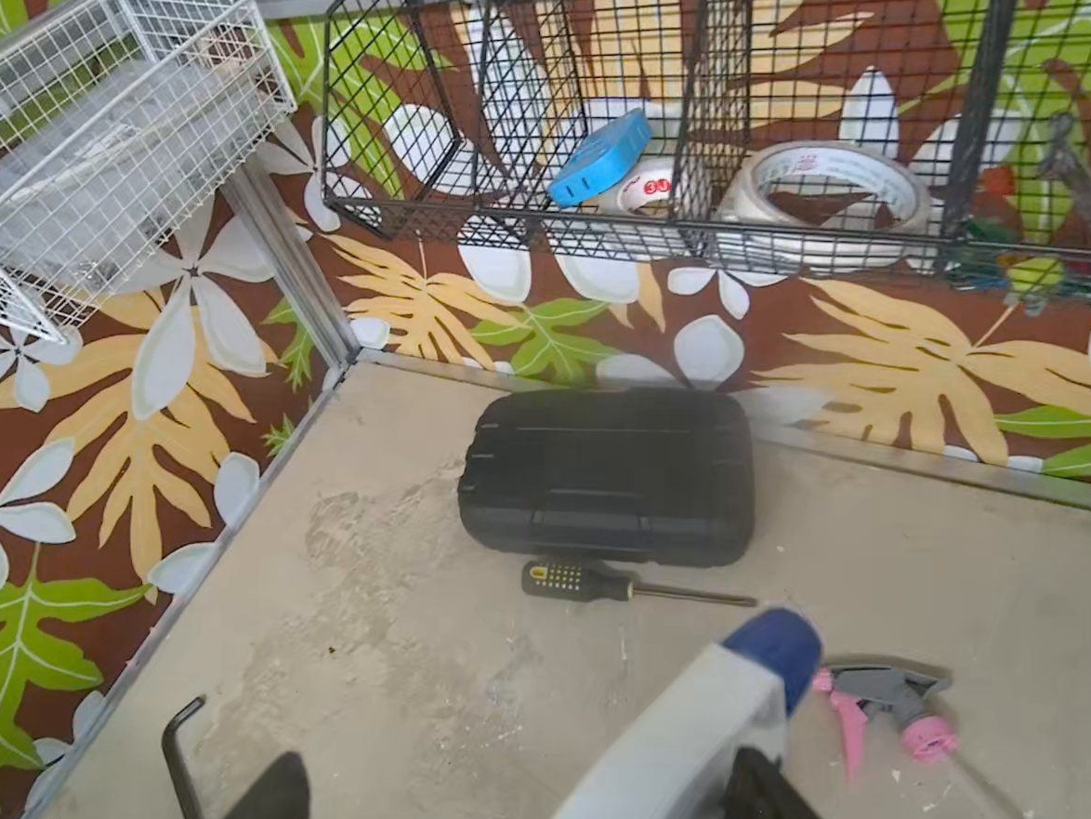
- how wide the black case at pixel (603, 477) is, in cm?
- I'd put it at 14.2 centimeters.
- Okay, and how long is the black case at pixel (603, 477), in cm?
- Around 24.2 centimeters, longest side.
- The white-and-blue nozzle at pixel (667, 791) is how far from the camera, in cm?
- About 7.8 centimeters.
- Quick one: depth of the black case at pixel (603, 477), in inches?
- Estimated at 20.7 inches.
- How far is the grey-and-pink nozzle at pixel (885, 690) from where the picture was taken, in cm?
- It's 43.1 centimeters away.
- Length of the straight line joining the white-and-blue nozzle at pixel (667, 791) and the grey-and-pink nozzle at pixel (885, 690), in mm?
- It's about 444 millimeters.
